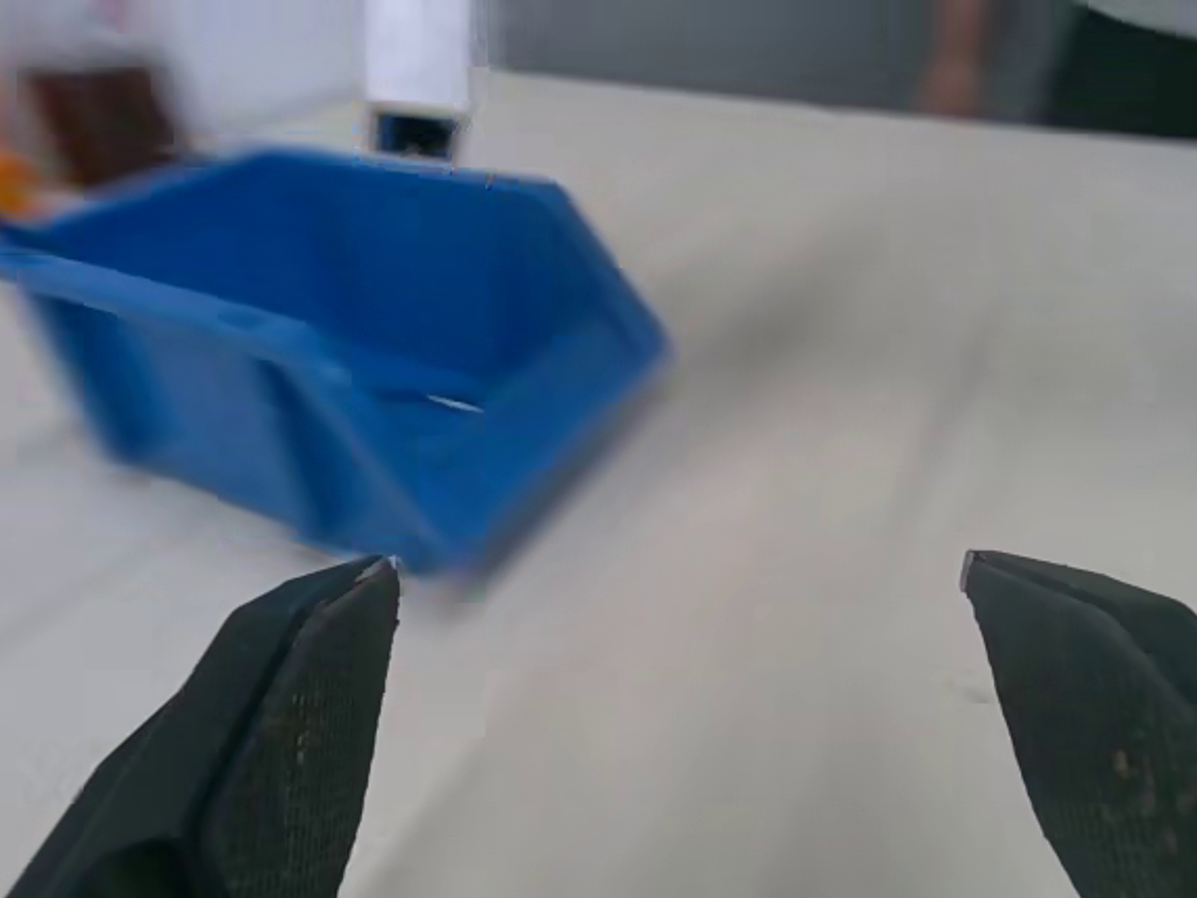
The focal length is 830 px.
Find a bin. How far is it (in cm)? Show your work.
Location: (264, 453)
Edge pixels: (36, 312), (633, 397)
Span in the image = √((633 - 36)² + (397 - 312)²) = 603 px
Actual span ≈ 17.2 cm
Depth = focal length × actual span / span in the image = 830 × 17.2 / 603 = 23.7 cm
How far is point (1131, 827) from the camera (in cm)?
7.1
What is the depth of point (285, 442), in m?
0.206
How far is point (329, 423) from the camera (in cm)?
19.8
